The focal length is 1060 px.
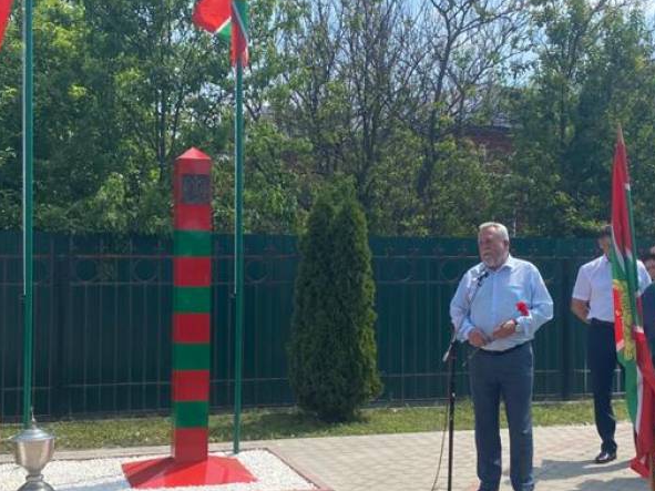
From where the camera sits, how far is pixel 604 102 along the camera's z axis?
1740 centimetres

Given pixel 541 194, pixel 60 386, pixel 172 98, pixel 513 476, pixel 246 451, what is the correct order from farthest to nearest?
pixel 541 194, pixel 172 98, pixel 60 386, pixel 246 451, pixel 513 476

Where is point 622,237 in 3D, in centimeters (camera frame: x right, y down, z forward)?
(156, -4, 556)

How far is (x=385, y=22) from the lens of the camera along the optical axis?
1826 centimetres

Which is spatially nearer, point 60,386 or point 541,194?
point 60,386

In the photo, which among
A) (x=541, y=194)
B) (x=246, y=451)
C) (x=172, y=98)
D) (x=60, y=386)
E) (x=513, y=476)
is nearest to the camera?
(x=513, y=476)

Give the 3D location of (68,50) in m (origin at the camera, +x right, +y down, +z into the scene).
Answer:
(-3.60, -2.70, 14.77)

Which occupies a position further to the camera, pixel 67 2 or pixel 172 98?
pixel 67 2

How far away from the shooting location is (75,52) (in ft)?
47.1

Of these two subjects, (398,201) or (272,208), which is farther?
(398,201)

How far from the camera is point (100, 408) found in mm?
12391

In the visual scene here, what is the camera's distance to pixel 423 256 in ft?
44.1

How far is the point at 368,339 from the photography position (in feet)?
39.6

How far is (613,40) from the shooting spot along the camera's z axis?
1751 cm

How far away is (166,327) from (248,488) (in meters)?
4.88

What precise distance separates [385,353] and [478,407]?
221 inches

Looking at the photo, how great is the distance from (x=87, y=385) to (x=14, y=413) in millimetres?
859

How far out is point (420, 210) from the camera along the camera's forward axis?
60.0 feet

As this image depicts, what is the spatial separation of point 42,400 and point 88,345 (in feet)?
2.65

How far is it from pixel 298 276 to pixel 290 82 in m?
3.88

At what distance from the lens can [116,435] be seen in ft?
36.4

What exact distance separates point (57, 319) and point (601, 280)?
6.14 meters

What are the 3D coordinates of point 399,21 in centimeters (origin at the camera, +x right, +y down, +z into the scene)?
(126, -389, 1846)
